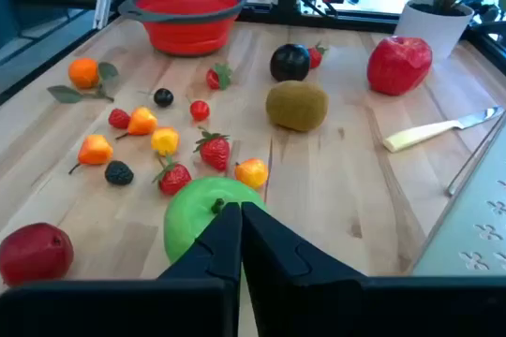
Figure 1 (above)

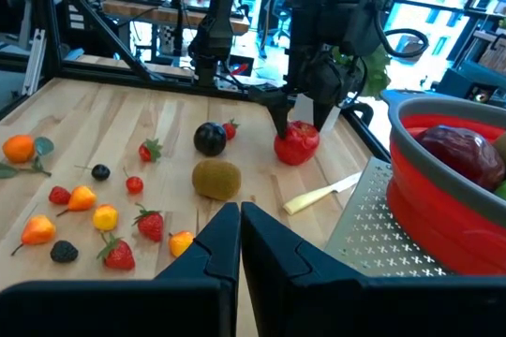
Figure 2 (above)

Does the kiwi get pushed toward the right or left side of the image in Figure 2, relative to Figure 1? left
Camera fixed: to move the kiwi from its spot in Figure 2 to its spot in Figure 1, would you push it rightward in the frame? yes
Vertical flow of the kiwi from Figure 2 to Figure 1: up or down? up
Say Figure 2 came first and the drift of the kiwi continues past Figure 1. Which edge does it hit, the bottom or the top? the top
